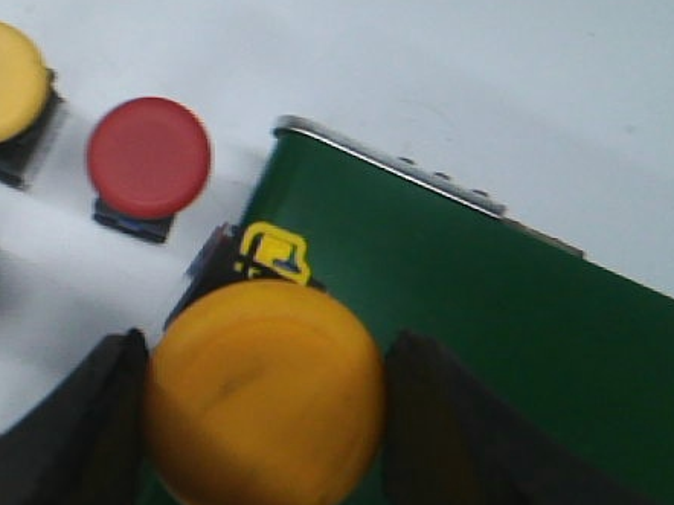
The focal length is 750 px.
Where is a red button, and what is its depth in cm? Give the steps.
Pixel: (148, 153)
Endpoints: (87, 158), (209, 158)
Size in pixels = 209 − 87 = 122 px
Actual size ≈ 3.7 cm
Depth = focal length × actual size / size in pixels = 750 × 3.7 / 122 = 22.7 cm
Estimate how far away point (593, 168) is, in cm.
33.9
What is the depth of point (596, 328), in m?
0.252
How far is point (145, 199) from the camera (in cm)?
22.7
